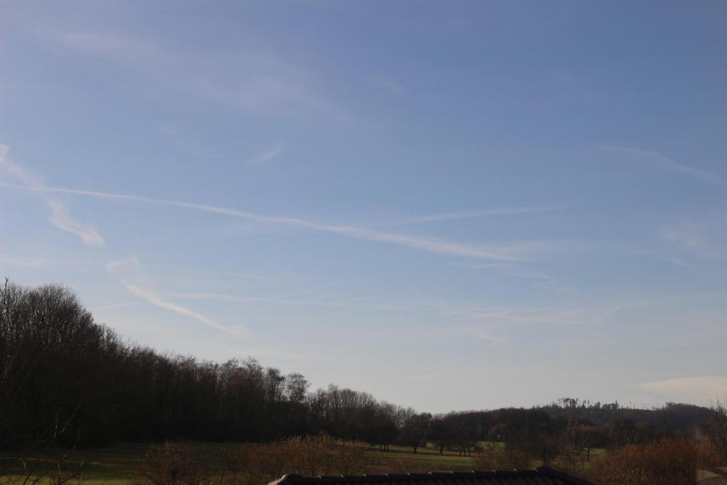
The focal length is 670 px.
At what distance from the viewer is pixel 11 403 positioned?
11148 mm

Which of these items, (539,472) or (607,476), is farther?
(607,476)

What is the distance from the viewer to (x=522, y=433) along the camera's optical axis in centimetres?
7644

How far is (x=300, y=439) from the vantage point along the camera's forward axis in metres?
44.8

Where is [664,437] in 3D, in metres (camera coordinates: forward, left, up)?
(56.12, -25.14, -16.27)

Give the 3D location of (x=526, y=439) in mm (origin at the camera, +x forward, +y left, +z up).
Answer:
(63125, -15325, -18564)

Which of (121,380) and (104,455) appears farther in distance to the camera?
(121,380)

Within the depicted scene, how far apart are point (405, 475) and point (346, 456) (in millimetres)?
32485

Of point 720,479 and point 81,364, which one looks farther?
point 81,364

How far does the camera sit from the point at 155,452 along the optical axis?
37062mm

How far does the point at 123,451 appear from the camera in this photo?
6862 cm

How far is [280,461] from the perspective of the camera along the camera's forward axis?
40844 millimetres

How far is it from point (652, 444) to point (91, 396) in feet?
169

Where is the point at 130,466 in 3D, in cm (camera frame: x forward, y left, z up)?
(5500, 1905, -1839)

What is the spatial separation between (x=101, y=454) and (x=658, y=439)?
174ft

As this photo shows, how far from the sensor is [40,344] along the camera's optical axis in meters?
67.5

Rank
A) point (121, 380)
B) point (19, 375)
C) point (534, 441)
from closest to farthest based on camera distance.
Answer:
point (19, 375) → point (534, 441) → point (121, 380)

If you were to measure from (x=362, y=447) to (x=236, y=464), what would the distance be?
973 centimetres

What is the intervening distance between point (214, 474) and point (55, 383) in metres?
32.3

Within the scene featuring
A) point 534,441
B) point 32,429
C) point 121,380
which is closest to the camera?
point 32,429

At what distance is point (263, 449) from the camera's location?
42188 mm

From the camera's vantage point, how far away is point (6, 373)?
11969 millimetres

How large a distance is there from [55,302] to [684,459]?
63.3 m
